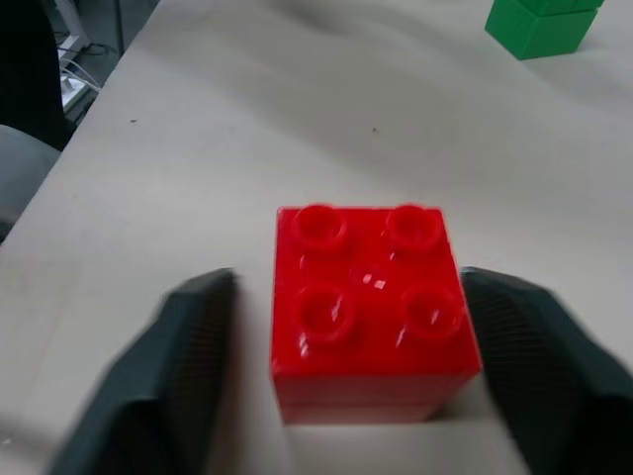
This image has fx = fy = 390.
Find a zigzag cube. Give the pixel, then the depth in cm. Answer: can't see any zigzag cube
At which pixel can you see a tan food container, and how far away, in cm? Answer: can't see any tan food container
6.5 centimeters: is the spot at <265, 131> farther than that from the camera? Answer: yes
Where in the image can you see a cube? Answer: <370, 301>
